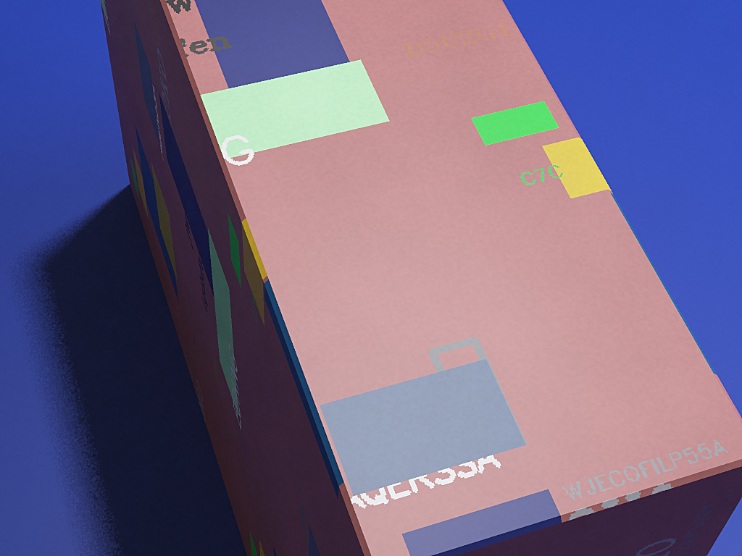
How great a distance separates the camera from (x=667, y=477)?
0.649 feet

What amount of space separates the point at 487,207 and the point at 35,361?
0.216 metres

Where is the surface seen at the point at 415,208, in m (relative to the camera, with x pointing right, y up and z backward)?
(0.007, 0.012, -0.225)

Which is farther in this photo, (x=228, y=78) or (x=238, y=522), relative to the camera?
(x=238, y=522)

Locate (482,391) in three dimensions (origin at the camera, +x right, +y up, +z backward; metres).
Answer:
(0.017, -0.017, -0.205)

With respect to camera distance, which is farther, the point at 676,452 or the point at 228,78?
the point at 228,78

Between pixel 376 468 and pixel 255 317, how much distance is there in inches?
1.93

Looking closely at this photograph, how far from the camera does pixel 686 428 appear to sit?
7.99 inches

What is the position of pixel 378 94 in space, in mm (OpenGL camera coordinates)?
(1, 33, -240)

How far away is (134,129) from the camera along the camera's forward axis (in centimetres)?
37.4

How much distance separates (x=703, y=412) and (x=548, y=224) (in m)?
0.041

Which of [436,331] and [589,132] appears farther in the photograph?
[589,132]

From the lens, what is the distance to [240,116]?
23.5 centimetres

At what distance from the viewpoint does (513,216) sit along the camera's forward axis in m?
0.225

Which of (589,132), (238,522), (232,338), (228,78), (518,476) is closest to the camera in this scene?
(518,476)

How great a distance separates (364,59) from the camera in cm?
24.5

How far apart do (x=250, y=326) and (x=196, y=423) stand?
153 mm

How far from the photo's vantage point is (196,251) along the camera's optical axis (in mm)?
300

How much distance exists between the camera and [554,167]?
23.2 centimetres

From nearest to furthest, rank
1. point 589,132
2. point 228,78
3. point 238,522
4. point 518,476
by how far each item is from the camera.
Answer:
point 518,476 < point 228,78 < point 238,522 < point 589,132

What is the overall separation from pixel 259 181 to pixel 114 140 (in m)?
0.238

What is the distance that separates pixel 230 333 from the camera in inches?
10.93
